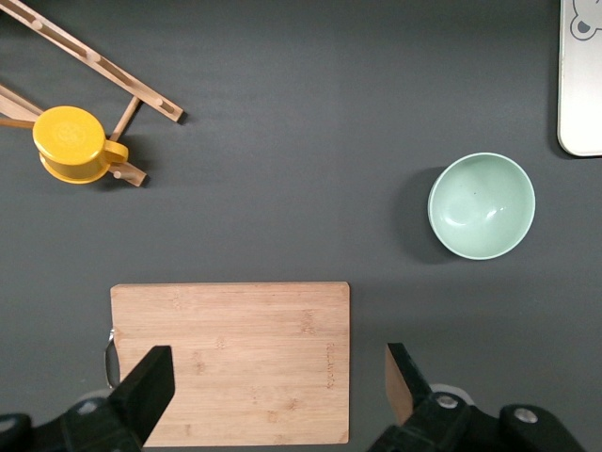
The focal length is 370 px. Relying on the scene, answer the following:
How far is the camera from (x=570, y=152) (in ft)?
1.627

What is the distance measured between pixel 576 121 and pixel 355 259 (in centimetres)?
35.6

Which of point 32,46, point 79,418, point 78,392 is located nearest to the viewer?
point 79,418

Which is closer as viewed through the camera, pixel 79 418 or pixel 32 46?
pixel 79 418

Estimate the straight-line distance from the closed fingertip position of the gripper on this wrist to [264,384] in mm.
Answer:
390

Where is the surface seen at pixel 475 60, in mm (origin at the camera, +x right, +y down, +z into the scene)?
(232, -228, 488)

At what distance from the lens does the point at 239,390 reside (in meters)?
0.518

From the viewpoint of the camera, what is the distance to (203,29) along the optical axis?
47.8 centimetres

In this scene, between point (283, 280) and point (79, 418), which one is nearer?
point (79, 418)

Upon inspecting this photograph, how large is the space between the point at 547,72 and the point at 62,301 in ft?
2.443

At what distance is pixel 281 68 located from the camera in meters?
0.485

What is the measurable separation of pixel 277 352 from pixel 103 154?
0.337 meters

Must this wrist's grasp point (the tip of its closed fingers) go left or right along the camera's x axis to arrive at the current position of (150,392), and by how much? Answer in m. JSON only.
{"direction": "left", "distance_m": 0.044}

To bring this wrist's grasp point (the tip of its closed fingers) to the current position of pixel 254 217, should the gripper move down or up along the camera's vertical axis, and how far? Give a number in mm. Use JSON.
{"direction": "up", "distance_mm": 79}

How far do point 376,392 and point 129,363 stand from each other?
35.8cm

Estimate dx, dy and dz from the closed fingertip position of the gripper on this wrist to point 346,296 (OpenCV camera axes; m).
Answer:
(0.070, 0.029, 0.341)

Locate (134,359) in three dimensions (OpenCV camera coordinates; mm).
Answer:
(-239, 182, 511)

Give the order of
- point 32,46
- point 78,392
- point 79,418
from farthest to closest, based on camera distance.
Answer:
point 78,392 → point 32,46 → point 79,418

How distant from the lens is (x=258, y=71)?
0.485 metres

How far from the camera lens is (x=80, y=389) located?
52.6 centimetres

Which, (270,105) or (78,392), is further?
(78,392)

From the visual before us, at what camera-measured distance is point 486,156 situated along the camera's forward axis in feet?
1.498

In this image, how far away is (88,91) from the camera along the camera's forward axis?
0.483m

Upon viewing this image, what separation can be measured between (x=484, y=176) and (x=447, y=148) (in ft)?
0.205

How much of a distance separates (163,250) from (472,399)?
500 mm

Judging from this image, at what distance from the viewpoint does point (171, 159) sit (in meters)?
0.495

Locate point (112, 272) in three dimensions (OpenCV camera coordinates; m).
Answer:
(-0.269, 0.060, 0.509)
